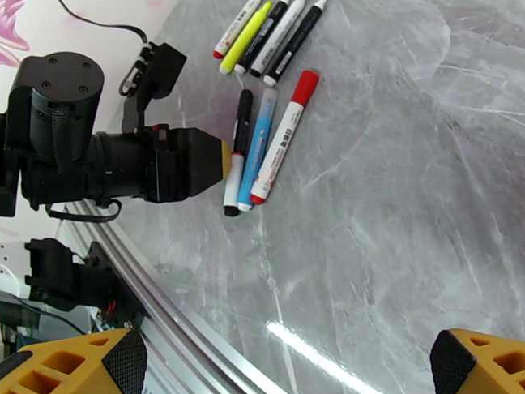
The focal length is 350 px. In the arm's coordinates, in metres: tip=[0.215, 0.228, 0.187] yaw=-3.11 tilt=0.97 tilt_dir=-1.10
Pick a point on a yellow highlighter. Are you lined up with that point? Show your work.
Yellow highlighter: at (253, 25)
Where the gripper would land if lowered straight down: (414, 319)
Error right in the image: about -0.148 m
Error up in the image: about 0.358 m
Image right, in the arm's axes = (cos(yaw), sin(yaw)) = (cos(-3.11), sin(-3.11)) = (-1.000, -0.032)
Image up, in the arm's axes = (-sin(yaw), cos(yaw)) = (0.032, -1.000)
Move = error right * image right + error up * image up = -0.148 * (-1.000, -0.032) + 0.358 * (0.032, -1.000) = (0.159, -0.353) m
Target = tip + move = (0.215, 0.228) + (0.159, -0.353) = (0.374, -0.125) m
Length of the move = sqrt(0.159^2 + (-0.353)^2) = 0.387 m
Lined up (within 0.02 m)? 0.387 >= 0.02, so no
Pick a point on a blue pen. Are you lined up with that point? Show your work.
Blue pen: at (262, 125)
Where the gripper would land if lowered straight down: (414, 319)
Error right in the image: about -0.132 m
Error up in the image: about 0.198 m
Image right, in the arm's axes = (cos(yaw), sin(yaw)) = (cos(-3.11), sin(-3.11)) = (-1.000, -0.032)
Image up, in the arm's axes = (-sin(yaw), cos(yaw)) = (0.032, -1.000)
Move = error right * image right + error up * image up = -0.132 * (-1.000, -0.032) + 0.198 * (0.032, -1.000) = (0.138, -0.194) m
Target = tip + move = (0.215, 0.228) + (0.138, -0.194) = (0.353, 0.034) m
Length of the move = sqrt(0.138^2 + (-0.194)^2) = 0.238 m
Lined up (within 0.02 m)? 0.238 >= 0.02, so no
